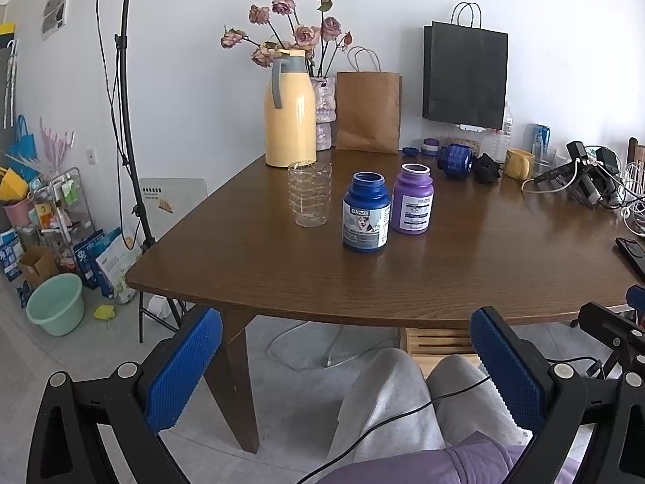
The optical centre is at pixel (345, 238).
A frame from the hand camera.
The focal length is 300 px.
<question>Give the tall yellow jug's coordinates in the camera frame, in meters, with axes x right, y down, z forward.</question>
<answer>[-0.134, -0.265, 0.680]</answer>
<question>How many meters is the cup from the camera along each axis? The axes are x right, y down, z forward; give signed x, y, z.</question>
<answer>[-0.051, -0.042, 0.430]</answer>
